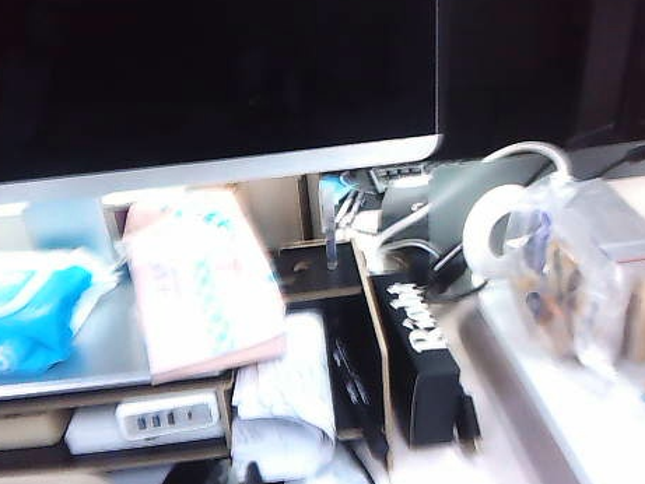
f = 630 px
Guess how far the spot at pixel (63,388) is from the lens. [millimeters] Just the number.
475
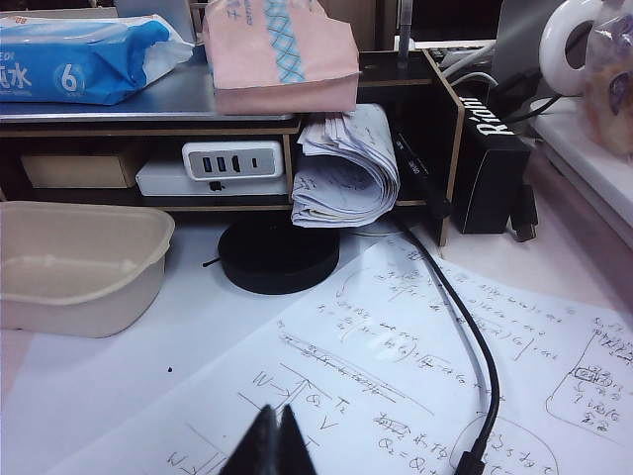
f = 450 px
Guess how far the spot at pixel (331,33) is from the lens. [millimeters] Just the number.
324
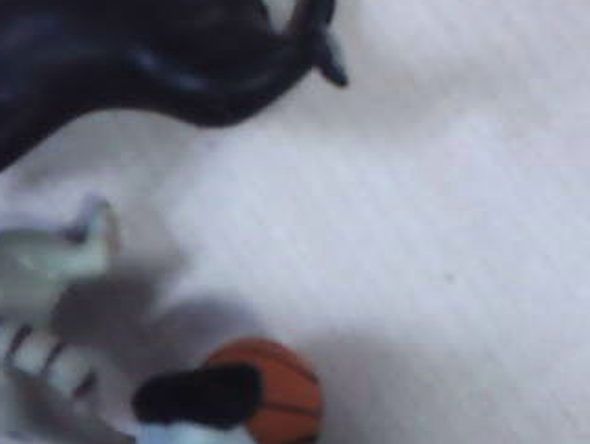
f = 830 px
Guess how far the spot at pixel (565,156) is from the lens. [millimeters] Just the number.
101
